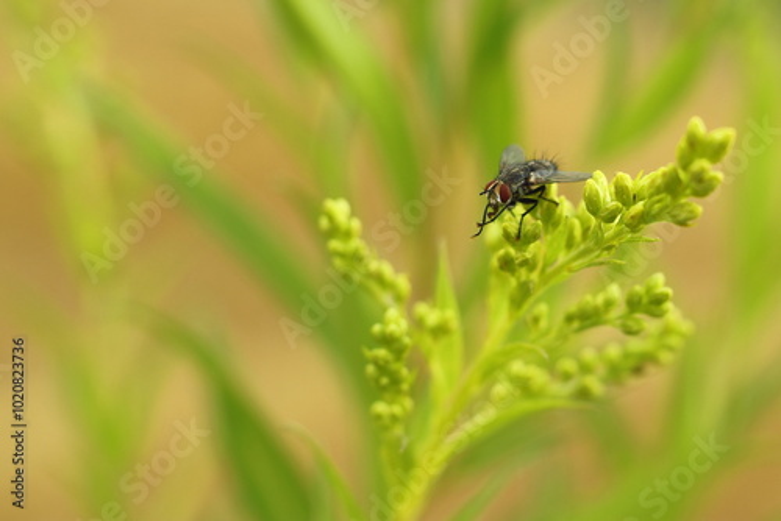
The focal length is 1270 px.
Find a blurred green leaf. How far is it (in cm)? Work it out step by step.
Location: (450, 343)
Edge pixels: (442, 409), (444, 247)
Size in pixels = √((444 − 442)² + (409 − 247)²) = 162 px
Real size ≈ 1.3 cm
Depth = focal length × real size / size in pixels = 1270 × 1.3 / 162 = 10.2 cm
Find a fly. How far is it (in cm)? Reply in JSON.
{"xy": [522, 184], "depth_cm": 9.0}
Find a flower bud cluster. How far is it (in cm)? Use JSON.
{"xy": [663, 184], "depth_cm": 7.9}
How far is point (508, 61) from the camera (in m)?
0.12
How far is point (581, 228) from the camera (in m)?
0.09
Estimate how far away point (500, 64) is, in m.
0.12
